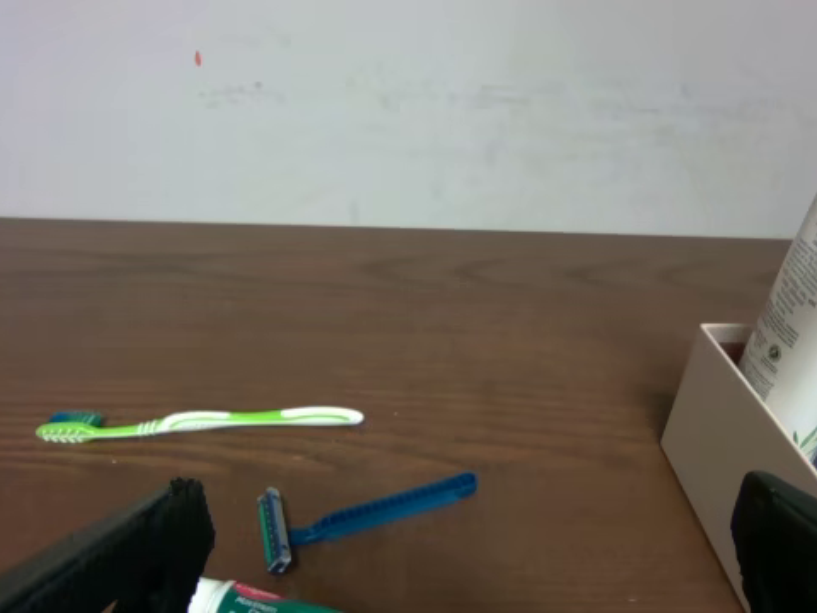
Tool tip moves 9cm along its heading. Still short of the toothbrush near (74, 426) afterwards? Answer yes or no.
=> Yes.
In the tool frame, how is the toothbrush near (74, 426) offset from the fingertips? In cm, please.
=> 23.1cm left, 13.6cm down, 19.2cm forward.
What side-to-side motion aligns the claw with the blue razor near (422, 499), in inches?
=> 0.8in left.
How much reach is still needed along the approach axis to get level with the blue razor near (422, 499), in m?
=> 0.155m.
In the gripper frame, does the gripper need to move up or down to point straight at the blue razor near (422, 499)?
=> Down.
